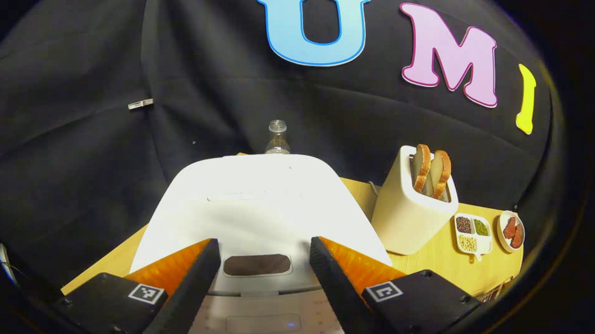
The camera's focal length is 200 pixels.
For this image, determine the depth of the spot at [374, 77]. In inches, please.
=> I'd estimate 18.5 inches.
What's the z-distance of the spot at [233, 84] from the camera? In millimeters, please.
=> 570 millimeters.
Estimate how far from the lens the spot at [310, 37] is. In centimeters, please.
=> Close to 44.8 centimeters.
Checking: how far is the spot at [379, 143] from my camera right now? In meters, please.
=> Somewhere near 0.567 meters.
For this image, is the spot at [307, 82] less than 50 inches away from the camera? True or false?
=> true
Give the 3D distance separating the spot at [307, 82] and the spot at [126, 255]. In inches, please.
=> roughly 26.5 inches
